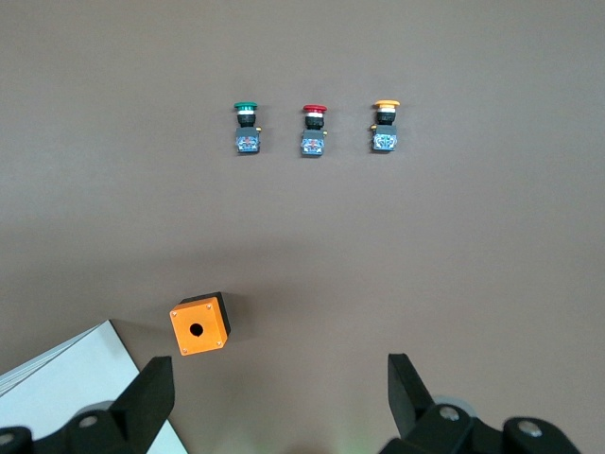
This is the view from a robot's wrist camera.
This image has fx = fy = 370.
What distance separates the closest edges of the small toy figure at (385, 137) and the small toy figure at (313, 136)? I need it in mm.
73
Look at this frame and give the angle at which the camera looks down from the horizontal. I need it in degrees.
82
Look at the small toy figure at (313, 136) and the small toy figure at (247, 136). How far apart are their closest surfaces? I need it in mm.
67
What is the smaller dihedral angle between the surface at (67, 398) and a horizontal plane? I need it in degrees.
87
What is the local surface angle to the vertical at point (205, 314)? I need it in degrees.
87
